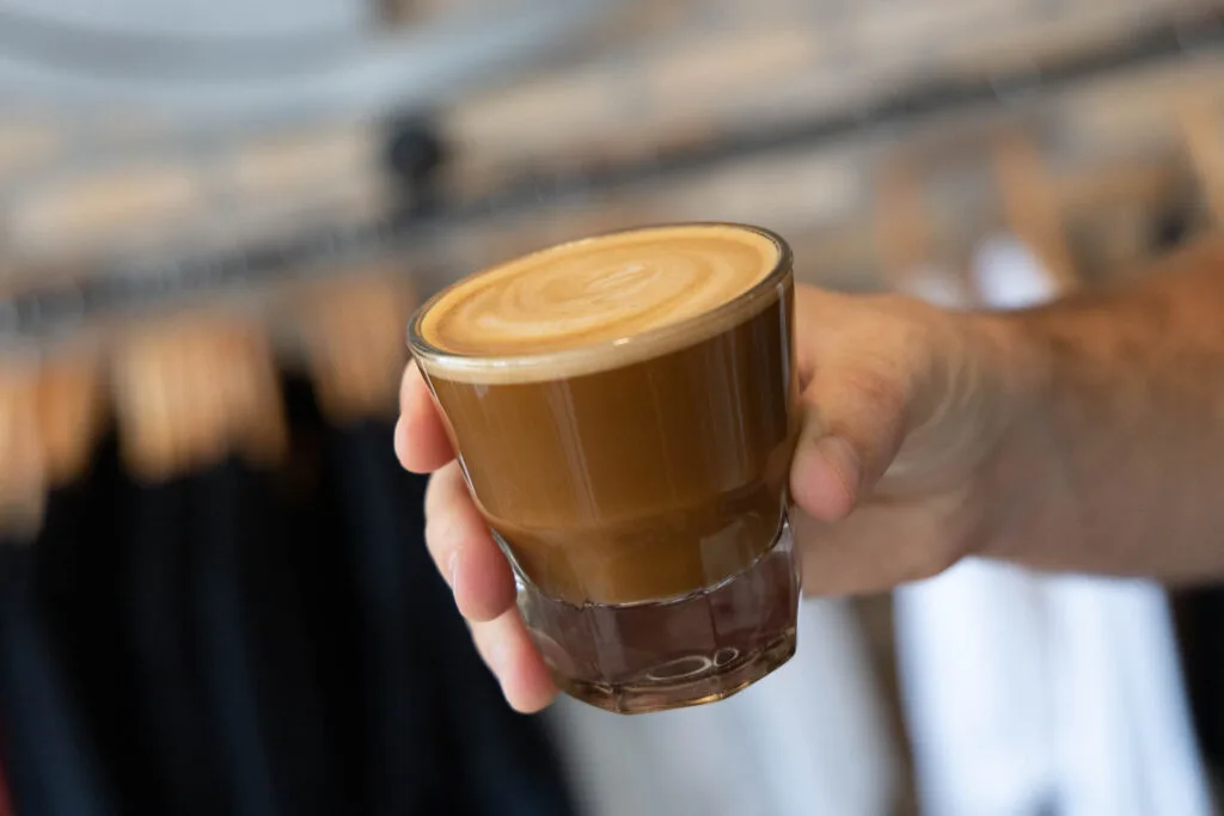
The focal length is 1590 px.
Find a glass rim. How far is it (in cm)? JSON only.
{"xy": [613, 343], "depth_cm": 30.4}
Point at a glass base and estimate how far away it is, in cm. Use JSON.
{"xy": [672, 638], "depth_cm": 34.2}
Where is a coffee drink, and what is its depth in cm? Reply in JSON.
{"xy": [631, 452], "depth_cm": 31.4}
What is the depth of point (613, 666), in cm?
34.7
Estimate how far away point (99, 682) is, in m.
0.481
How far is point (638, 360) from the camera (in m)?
0.304
